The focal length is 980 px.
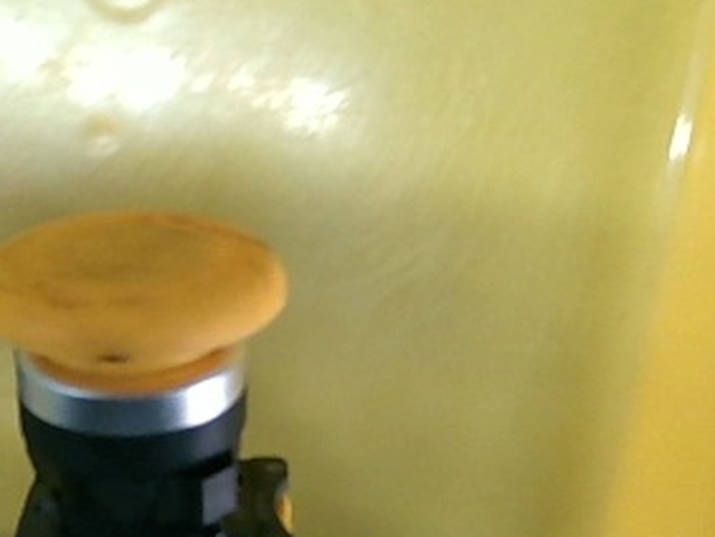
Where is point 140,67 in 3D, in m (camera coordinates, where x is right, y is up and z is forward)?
(-0.039, 0.036, 0.173)

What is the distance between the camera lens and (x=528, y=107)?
189 mm

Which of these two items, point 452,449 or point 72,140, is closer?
point 72,140

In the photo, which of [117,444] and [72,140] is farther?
[72,140]

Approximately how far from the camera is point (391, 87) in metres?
0.18

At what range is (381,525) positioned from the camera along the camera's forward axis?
194 millimetres

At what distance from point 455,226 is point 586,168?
0.03m

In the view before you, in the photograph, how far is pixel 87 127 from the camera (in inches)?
6.78

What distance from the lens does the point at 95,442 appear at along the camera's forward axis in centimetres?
12.1

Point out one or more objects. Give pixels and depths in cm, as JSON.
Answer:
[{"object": "yellow tray", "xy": [465, 18], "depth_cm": 18.4}, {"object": "held button", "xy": [130, 449], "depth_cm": 12.1}]

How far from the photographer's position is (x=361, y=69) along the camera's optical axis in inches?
7.14

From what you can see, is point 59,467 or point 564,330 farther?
point 564,330

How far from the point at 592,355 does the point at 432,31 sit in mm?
70

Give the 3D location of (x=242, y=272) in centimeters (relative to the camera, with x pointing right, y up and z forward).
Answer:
(-1.6, 0.0, 13.0)

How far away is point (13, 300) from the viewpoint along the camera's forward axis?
121 millimetres

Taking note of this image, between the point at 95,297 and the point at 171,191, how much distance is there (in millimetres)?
59

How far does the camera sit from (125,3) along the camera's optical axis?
171 millimetres

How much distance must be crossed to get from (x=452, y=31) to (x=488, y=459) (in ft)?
0.27
